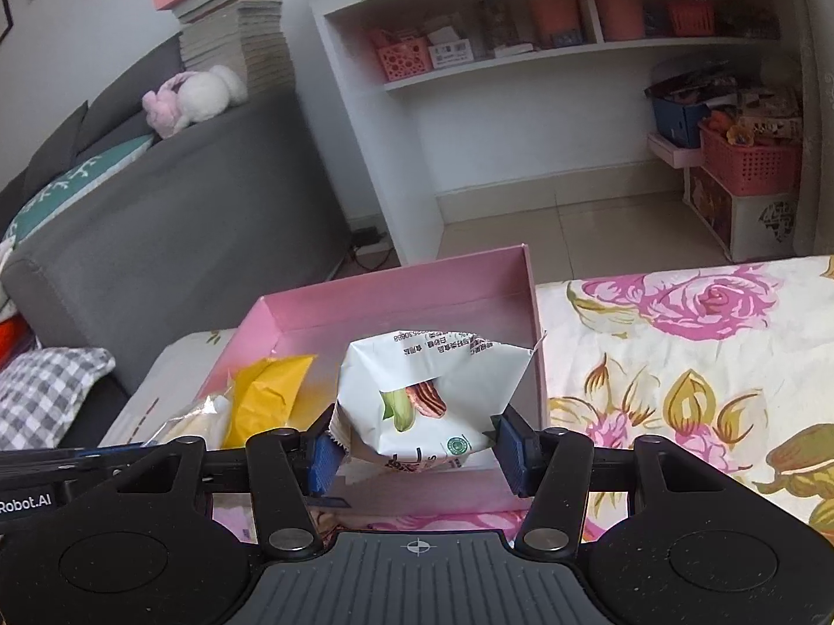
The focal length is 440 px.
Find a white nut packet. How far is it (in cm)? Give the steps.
Position in the image: (420, 397)
Edges: (339, 378), (491, 415)
Size in pixels = sqrt((491 - 339)**2 + (415 - 378)**2) = 156 px
Physical size ~ 4.6 cm
Depth = focal length * physical size / size in pixels = 440 * 4.6 / 156 = 13.0 cm
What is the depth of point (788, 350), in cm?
21.5
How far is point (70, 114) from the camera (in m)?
0.964
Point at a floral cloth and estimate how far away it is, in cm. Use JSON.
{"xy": [757, 366], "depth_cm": 21.7}
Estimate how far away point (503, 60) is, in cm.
77.6
